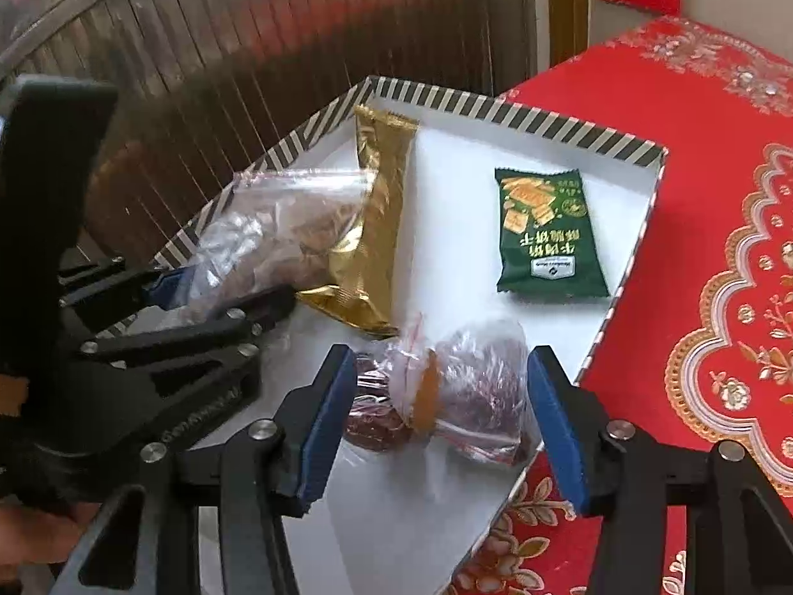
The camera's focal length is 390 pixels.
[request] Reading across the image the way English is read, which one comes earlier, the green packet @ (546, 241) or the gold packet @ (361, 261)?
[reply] the gold packet
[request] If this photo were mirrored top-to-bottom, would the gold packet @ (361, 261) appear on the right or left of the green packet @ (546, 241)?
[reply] left
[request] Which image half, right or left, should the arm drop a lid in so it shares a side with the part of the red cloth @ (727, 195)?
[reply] right
